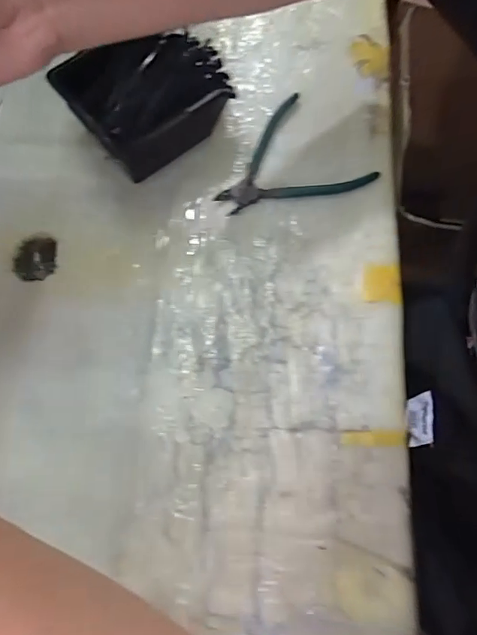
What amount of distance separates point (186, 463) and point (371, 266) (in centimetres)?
22.8

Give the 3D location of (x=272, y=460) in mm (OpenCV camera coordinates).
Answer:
(26, 111, 365)

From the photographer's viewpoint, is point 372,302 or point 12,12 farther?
point 372,302

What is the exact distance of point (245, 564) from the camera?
34.1 cm

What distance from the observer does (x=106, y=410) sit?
1.235 feet

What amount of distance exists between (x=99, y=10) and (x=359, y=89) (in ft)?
0.989

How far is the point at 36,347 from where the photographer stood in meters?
0.391

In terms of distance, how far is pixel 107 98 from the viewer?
42.1cm

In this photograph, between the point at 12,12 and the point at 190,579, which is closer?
the point at 12,12

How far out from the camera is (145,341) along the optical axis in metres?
0.396

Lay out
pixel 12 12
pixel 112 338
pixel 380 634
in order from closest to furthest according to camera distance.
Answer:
pixel 12 12, pixel 380 634, pixel 112 338

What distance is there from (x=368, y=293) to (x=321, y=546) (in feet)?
0.669

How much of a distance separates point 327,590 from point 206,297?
240 mm

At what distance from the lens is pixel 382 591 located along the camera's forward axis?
332mm

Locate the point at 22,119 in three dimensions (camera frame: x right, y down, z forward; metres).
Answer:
(-0.217, -0.198, 0.462)

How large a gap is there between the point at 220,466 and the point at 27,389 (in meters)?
0.169

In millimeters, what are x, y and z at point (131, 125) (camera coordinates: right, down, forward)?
(-94, -169, 409)

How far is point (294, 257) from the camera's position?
1.380 ft

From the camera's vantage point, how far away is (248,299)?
0.408 metres

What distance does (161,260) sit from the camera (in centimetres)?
41.9

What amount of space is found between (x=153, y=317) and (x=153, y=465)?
12.2 centimetres

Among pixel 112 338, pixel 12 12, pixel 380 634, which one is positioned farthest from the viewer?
pixel 112 338
